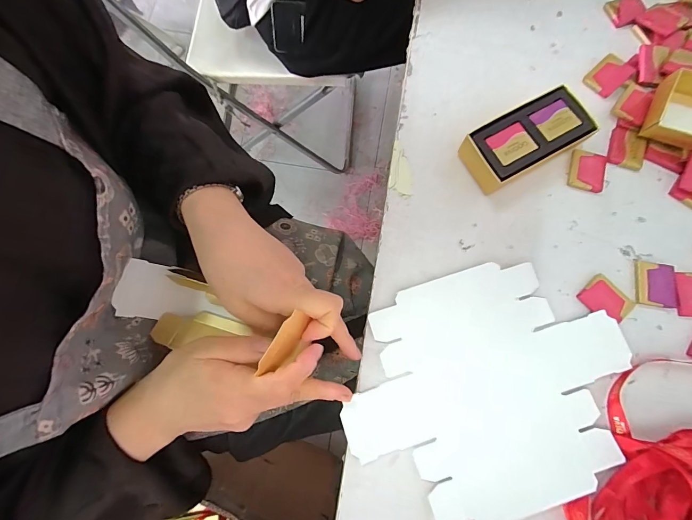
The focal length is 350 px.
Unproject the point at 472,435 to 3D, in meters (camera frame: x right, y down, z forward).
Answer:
(0.105, 0.145, 0.290)

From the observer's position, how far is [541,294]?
0.318m

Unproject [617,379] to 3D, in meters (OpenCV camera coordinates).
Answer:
(0.231, 0.102, 0.298)

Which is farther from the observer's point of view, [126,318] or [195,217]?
[126,318]

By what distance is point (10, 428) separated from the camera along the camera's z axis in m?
0.201

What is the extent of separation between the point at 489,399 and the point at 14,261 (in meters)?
0.346

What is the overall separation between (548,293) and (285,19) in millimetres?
634

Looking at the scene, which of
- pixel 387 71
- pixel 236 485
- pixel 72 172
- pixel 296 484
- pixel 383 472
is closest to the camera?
pixel 72 172

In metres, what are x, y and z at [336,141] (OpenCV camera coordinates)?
(-0.032, -0.408, 1.209)

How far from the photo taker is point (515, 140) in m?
0.320

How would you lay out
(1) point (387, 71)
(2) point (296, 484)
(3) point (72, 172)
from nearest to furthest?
1. (3) point (72, 172)
2. (2) point (296, 484)
3. (1) point (387, 71)

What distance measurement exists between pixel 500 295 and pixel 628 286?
11.8 centimetres

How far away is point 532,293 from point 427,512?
0.666 feet

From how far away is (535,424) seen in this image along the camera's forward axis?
11.39 inches

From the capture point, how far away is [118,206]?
0.252m

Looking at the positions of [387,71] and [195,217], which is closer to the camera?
[195,217]

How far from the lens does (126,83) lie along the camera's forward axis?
27.4 cm

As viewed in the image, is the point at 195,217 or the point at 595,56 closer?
the point at 195,217

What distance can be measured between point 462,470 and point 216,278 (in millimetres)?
245

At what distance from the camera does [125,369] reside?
277mm

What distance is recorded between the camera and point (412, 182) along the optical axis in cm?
34.4

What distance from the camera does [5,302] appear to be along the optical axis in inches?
7.74

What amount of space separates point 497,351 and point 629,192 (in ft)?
0.684
